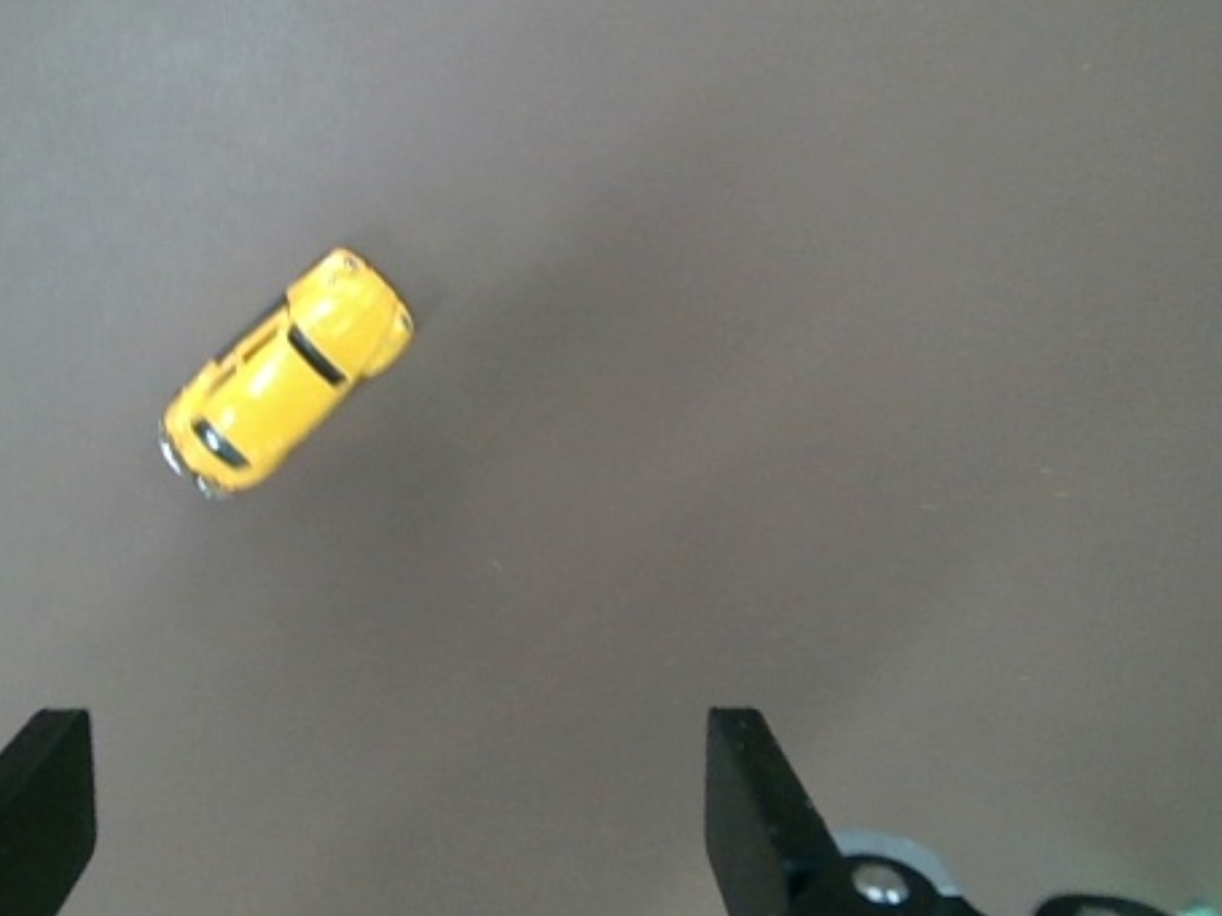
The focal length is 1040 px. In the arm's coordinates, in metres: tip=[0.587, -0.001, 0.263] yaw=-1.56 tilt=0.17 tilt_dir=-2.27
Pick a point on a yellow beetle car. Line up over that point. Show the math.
Yellow beetle car: at (337, 329)
Going straight down, the gripper lands at: (360, 372)
Offset right in the picture ≈ -0.008 m
Offset up in the picture ≈ 0.018 m
Picture right, in the arm's axes = (cos(yaw), sin(yaw)) = (cos(-1.56), sin(-1.56)) = (0.011, -1.000)
Picture up, in the arm's axes = (-sin(yaw), cos(yaw)) = (1.000, 0.011)
Move = offset right × picture right + offset up × picture up = -0.008 × (0.011, -1.000) + 0.018 × (1.000, 0.011) = (0.018, 0.008) m
Target = tip + move = (0.587, -0.001) + (0.018, 0.008) = (0.605, 0.007) m
Length of the move = √(0.018² + 0.008²) = 0.01970 m
Lined up to begin with (within 0.02 m)? 0.01970 < 0.02, so yes
